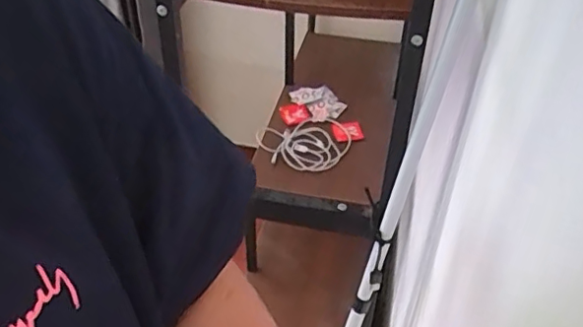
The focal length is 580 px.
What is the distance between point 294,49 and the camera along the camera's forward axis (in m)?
1.461

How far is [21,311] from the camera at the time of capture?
8.80 inches

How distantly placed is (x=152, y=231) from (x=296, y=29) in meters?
1.148

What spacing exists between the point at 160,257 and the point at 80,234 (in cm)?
7.4

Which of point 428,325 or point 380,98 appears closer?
point 428,325

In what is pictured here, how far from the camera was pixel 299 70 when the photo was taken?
68.52 inches

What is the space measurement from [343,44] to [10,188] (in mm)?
1483

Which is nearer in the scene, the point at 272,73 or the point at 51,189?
the point at 51,189

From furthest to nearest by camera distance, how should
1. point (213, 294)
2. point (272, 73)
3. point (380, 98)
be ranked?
point (272, 73)
point (380, 98)
point (213, 294)

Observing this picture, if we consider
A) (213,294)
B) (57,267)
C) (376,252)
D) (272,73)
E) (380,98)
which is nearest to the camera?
(57,267)

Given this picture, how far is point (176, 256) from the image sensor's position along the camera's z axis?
1.118 feet

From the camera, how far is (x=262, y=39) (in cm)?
169.9

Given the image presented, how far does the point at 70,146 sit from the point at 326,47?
57.97 inches

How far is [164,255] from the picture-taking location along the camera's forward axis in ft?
1.075

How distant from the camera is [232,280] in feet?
1.358

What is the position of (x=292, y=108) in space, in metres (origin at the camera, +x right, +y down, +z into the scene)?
(0.004, -0.130, 1.369)

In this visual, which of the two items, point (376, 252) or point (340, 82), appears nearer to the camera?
point (376, 252)

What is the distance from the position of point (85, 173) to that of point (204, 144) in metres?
0.130

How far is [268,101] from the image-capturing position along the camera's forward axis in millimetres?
1785

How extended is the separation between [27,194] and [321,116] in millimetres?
1118

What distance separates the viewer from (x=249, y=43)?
1735 millimetres

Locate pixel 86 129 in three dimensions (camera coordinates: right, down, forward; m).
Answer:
(-0.096, -0.016, 0.268)

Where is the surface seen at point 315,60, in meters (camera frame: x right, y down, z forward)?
(0.072, -0.305, 1.705)
